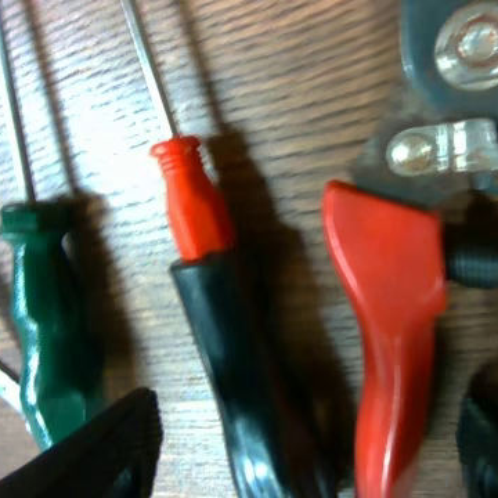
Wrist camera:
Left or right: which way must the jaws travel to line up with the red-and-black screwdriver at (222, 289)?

Left for the red-and-black screwdriver at (222, 289).

